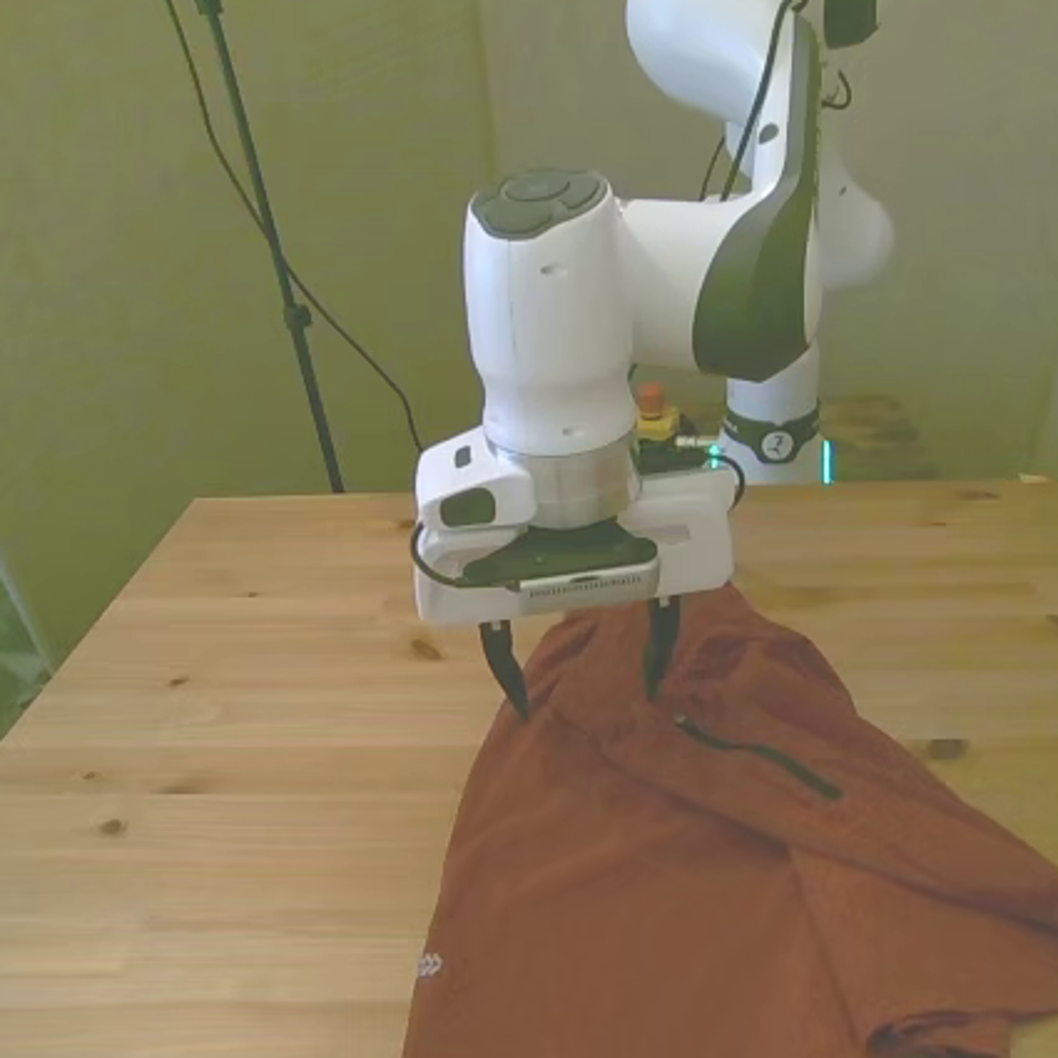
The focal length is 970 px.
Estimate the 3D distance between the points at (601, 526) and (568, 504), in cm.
3.9
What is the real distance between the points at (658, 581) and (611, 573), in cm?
3.2
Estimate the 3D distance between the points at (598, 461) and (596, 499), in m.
0.023
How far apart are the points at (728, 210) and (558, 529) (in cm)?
20.4
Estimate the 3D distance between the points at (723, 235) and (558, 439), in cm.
14.4
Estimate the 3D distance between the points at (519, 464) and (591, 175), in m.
0.154
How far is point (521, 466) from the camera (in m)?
0.532
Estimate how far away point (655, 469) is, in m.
0.585
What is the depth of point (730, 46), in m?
0.607
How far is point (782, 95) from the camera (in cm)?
58.2
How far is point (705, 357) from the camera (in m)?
0.553
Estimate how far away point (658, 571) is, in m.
0.611
